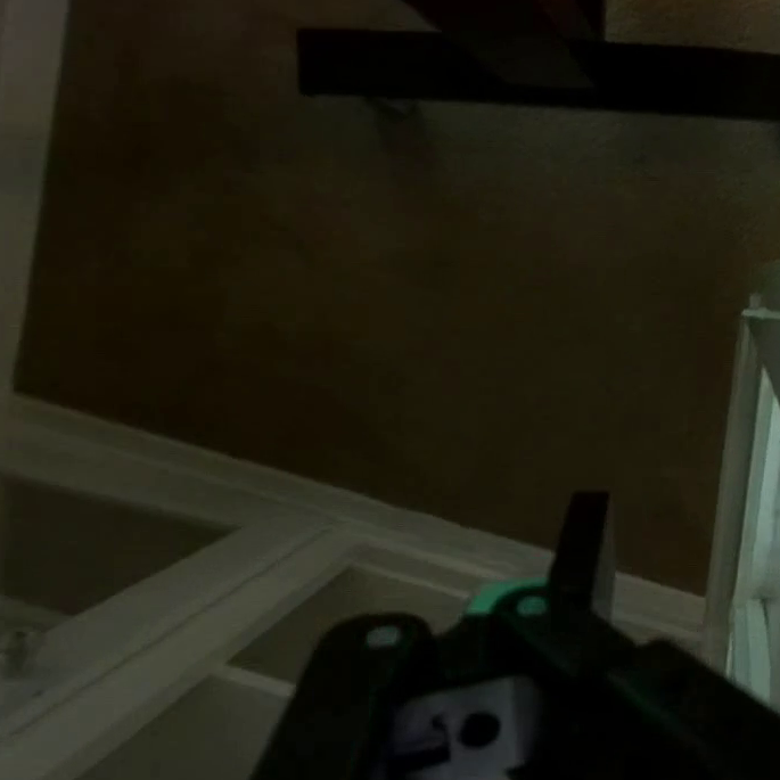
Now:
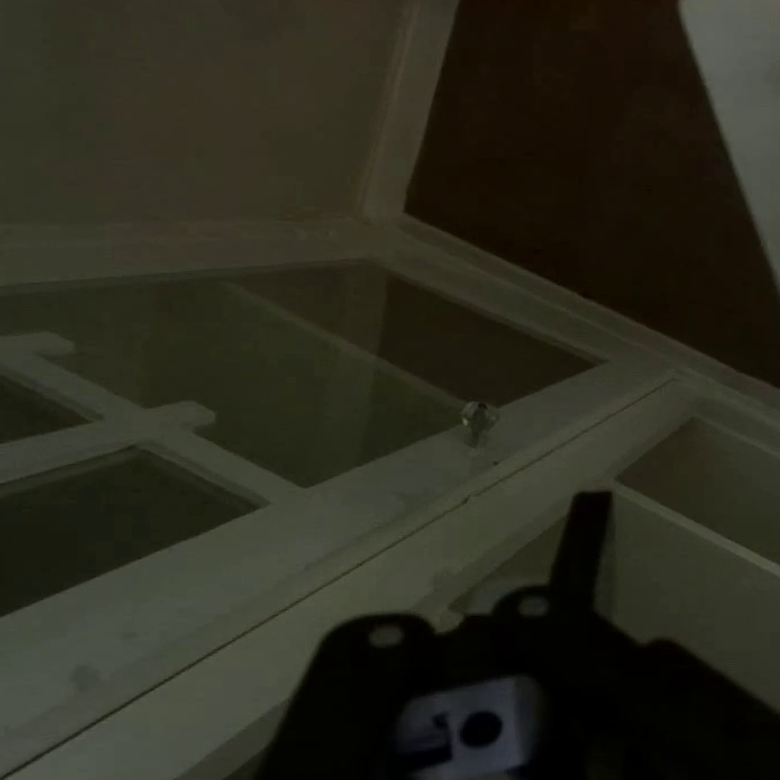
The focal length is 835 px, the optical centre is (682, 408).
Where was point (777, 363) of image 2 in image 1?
[442, 492]
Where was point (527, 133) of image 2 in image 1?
[145, 299]
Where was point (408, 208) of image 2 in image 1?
[17, 388]
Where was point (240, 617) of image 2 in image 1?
out of view
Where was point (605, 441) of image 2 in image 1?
[213, 625]
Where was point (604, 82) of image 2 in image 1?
[219, 243]
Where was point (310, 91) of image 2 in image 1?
out of view
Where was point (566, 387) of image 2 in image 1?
[173, 574]
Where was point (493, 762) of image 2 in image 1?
on the gripper
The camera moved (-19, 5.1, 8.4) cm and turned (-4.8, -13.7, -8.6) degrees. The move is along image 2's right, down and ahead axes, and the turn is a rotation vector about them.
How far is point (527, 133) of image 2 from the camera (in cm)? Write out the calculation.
Match in image 1: (145, 299)
Lens distortion: small
With the camera's turn undone = (145, 299) rotated by (4.8, 13.7, 8.6) degrees = (411, 185)
Shift in x = 411 - 527 = -116 px
Pixels from centre = 411 - 682 = -271 px
Depth = (focal length * move right - pixels from centre * move ahead) / shift = (835 * (-19) - (-271) * 8.4) / (-116) = (-15865 - (-2276.4)) / (-116) = -13588.6 / (-116) = 117.1 cm
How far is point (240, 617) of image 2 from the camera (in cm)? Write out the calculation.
Match in image 1: out of view, so can't triangulate
Estimated depth ≈ 41.8 cm
